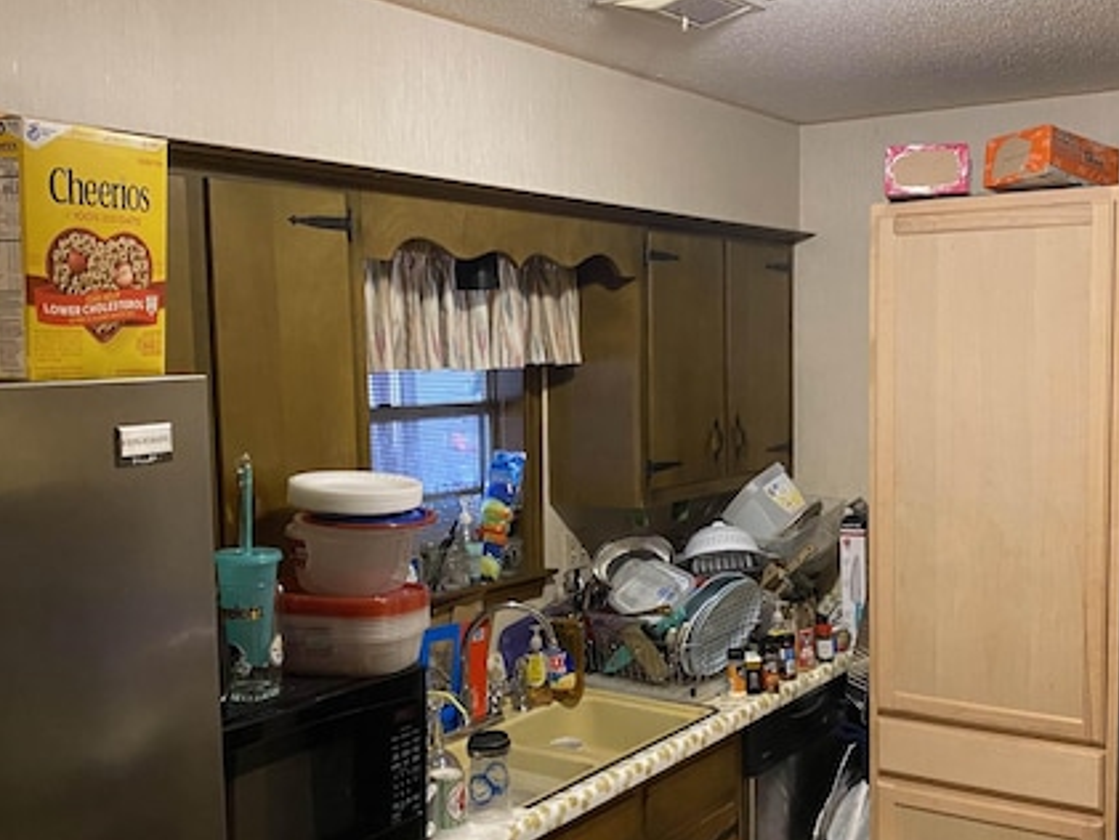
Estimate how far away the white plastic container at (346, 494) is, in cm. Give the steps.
Endpoints: (286, 494), (423, 494)
Real span ≈ 23.5 cm
Span in pixels = 423 - 286 = 137 px
Focal length ≈ 1280 px
Distance = focal length · real span / span in pixels = 1280 · 23.5 / 137 = 219.6 cm
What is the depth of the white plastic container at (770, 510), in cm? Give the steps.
Endpoints: (784, 466), (728, 523)
Real span ≈ 24.1 cm
Span in pixels = √((784 - 728)² + (523 - 466)²) = 80 px
Distance = focal length · real span / span in pixels = 1280 · 24.1 / 80 = 385.6 cm
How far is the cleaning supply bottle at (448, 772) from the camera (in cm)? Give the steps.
Endpoints: (445, 691), (443, 832)
Real span ≈ 26.1 cm
Span in pixels = √((445 - 443)² + (832 - 691)²) = 141 px
Distance = focal length · real span / span in pixels = 1280 · 26.1 / 141 = 236.9 cm
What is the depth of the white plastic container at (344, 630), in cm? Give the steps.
Endpoints: (279, 634), (430, 624)
Real span ≈ 25.9 cm
Span in pixels = √((430 - 279)² + (634 - 624)²) = 151 px
Distance = focal length · real span / span in pixels = 1280 · 25.9 / 151 = 219.5 cm
